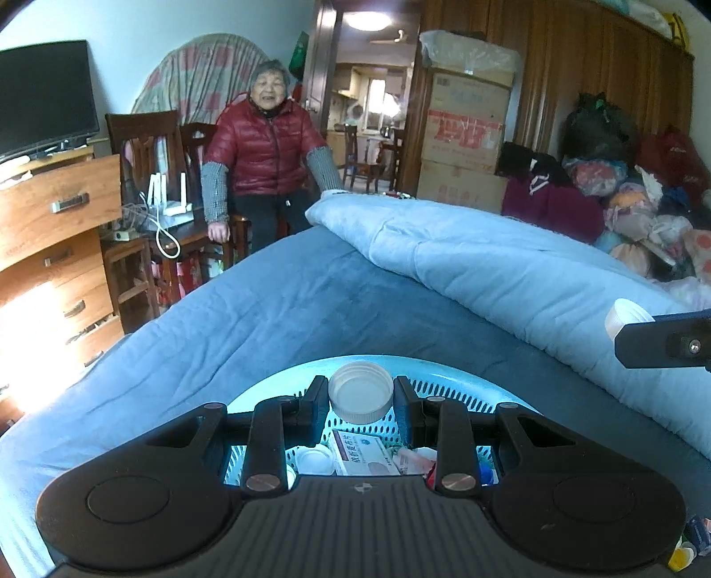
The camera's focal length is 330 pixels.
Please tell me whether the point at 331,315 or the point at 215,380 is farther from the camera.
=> the point at 331,315
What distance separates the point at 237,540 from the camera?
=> 43 mm
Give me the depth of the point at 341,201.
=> 1089 mm
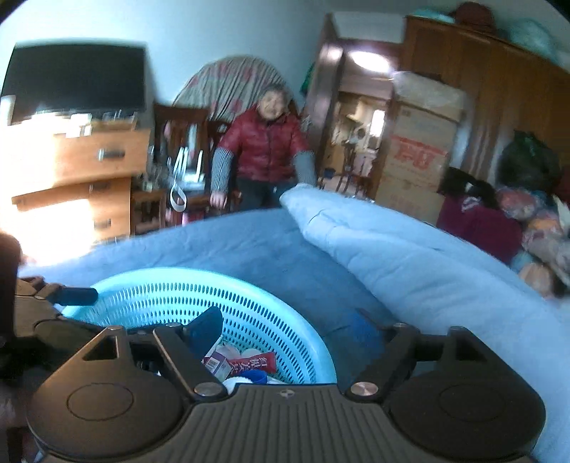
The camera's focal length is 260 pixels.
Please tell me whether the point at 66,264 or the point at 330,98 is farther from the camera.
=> the point at 330,98
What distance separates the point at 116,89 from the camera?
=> 1033 mm
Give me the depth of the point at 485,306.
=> 455 mm
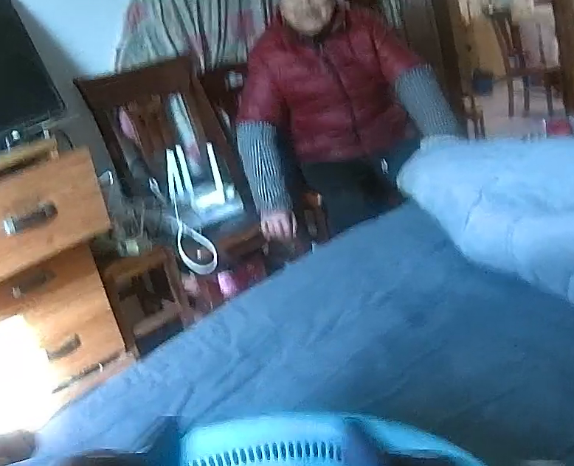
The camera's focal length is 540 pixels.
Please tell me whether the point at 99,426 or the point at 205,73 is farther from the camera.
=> the point at 205,73
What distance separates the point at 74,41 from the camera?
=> 1672 mm
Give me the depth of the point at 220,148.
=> 1846 mm
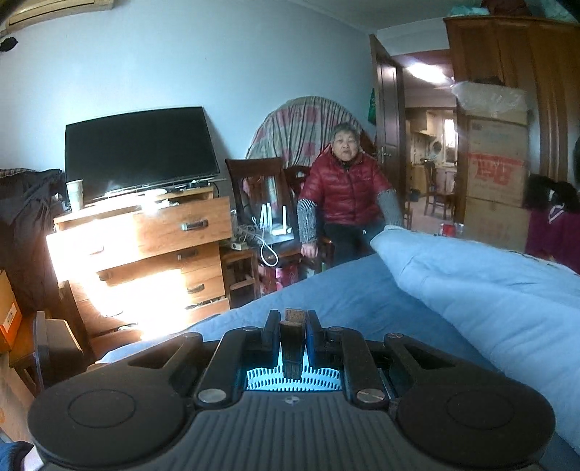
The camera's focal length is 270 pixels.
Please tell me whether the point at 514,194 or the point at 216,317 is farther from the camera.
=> the point at 514,194
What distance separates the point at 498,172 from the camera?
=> 1210 mm
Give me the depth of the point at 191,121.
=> 1444 mm
